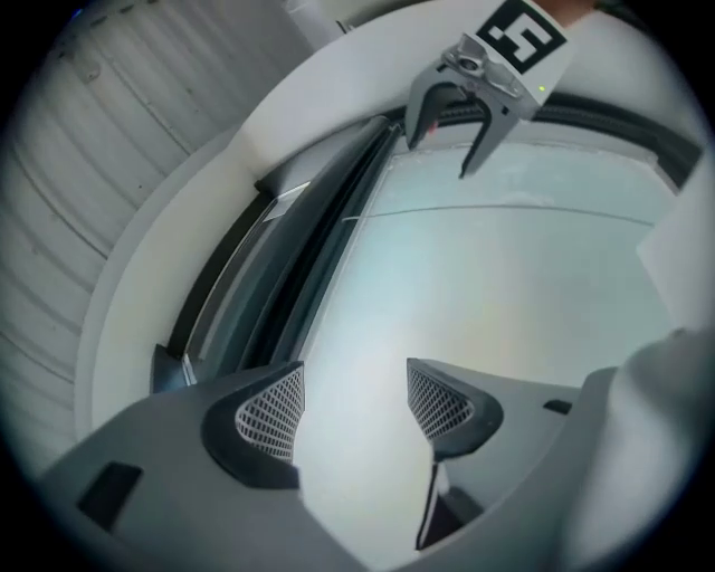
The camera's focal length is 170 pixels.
Q: For my depth test, please say which of point (339, 331) and point (318, 165) is the farther object. Answer in a sentence.
A: When point (339, 331) and point (318, 165) are compared by camera distance, the farther is point (318, 165).
Q: Please tell me the depth of point (323, 153) as seen from the camera. Answer in a sentence.
A: Point (323, 153) sits 50.4 cm from the camera.
Q: Is the gap between the camera and point (263, 151) smaller than 30 cm?
A: No
Q: Looking from the camera, how much further away is point (461, 213) than point (349, 364)? Answer in a sentence.
A: Relative to point (349, 364), point (461, 213) is further back by 4.2 cm.
Q: what is distance of point (258, 169) to the camera
Answer in a sentence.
A: The picture puts point (258, 169) at a depth of 68.7 cm.
Q: Measure the straight-line distance from point (263, 151) to point (318, 165). Answer in a sentence.
A: The straight-line distance between point (263, 151) and point (318, 165) is 33.3 cm.
